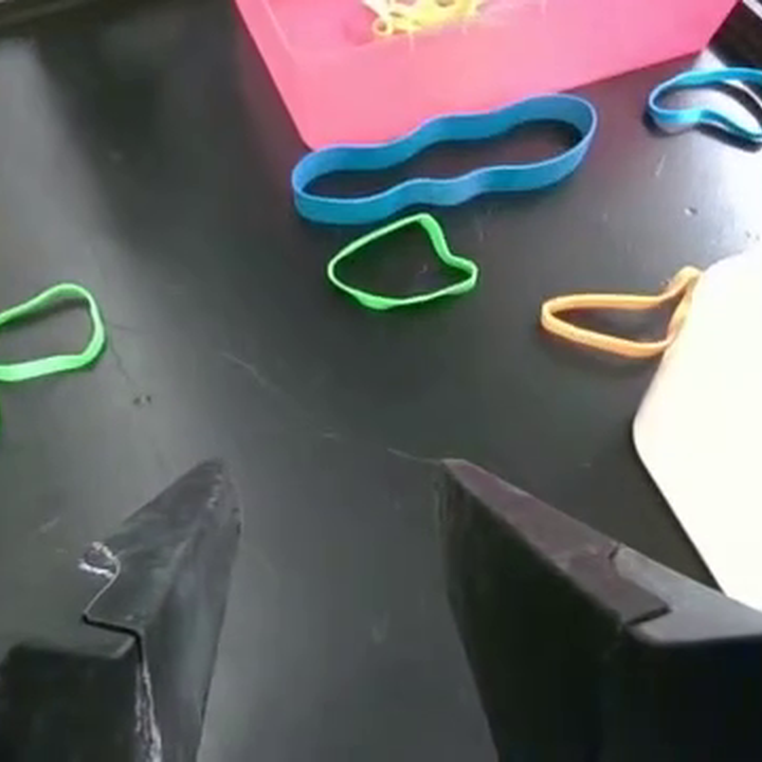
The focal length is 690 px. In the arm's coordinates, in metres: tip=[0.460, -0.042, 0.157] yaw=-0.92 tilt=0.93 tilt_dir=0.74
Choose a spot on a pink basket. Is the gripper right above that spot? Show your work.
Pink basket: pixel (363, 83)
Where the gripper would land: (365, 667)
Gap right in the image ≈ 0.014 m
Gap up in the image ≈ 0.243 m
Image right, in the arm's axes = (cos(yaw), sin(yaw)) = (cos(-0.92), sin(-0.92)) = (0.606, -0.796)
Image up, in the arm's axes = (-sin(yaw), cos(yaw)) = (0.796, 0.606)
Move = gap right * image right + gap up * image up = 0.014 * (0.606, -0.796) + 0.243 * (0.796, 0.606) = (0.202, 0.136) m
Goal = tip + move = (0.460, -0.042) + (0.202, 0.136) = (0.662, 0.094) m
Length of the move = sqrt(0.202^2 + 0.136^2) = 0.244 m
Lined up (within 0.02 m)? 0.244 >= 0.02, so no
